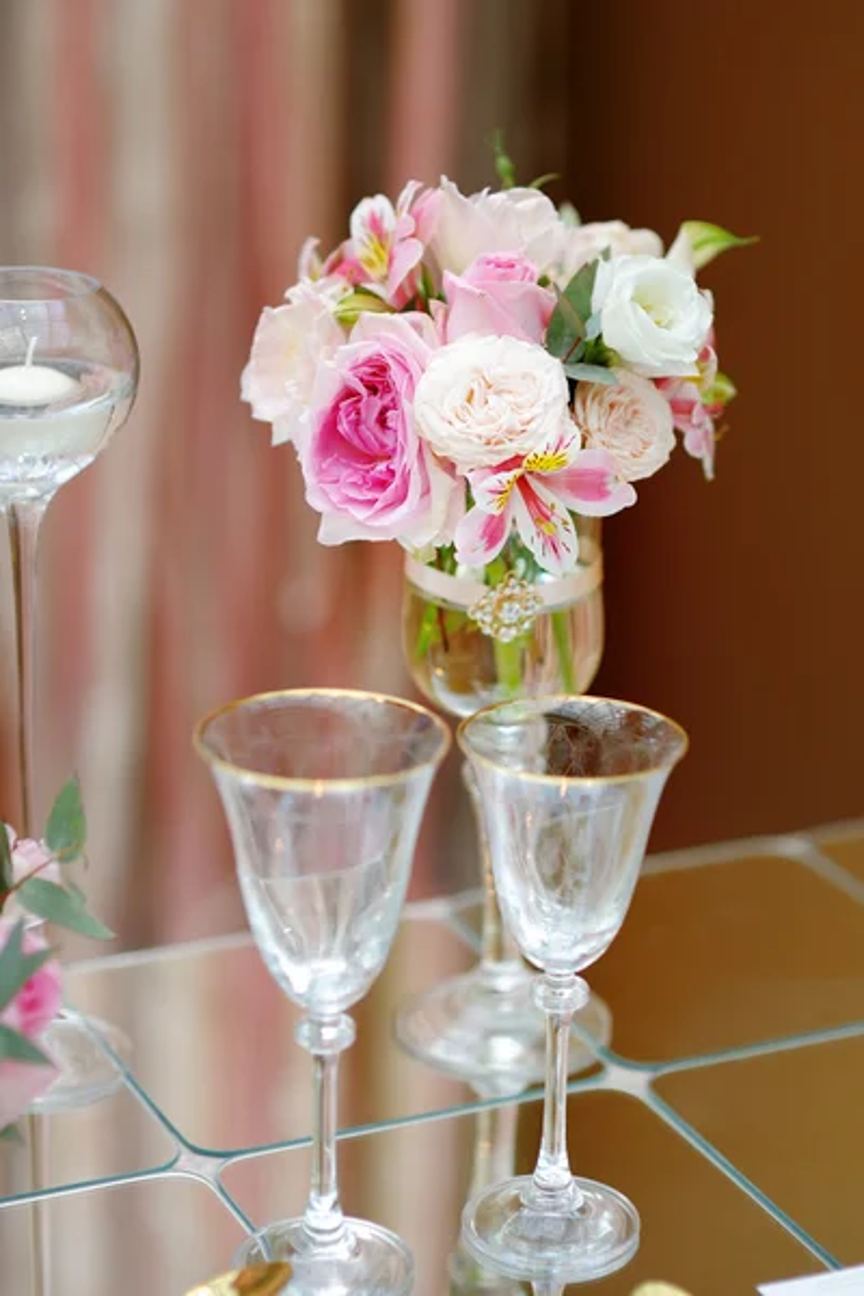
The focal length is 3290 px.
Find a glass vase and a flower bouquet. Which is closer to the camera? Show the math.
Glass vase: at (469, 679), depth ≈ 134.1 cm
Flower bouquet: at (489, 405), depth ≈ 120.5 cm
Comparison: 120.5 < 134.1
Closer: flower bouquet
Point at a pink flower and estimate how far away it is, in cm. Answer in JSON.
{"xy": [376, 439], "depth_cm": 122.7}
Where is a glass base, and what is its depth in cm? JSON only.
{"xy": [491, 1031], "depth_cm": 134.9}
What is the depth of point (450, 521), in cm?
124.7
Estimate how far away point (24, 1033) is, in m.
1.03
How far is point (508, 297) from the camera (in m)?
1.25
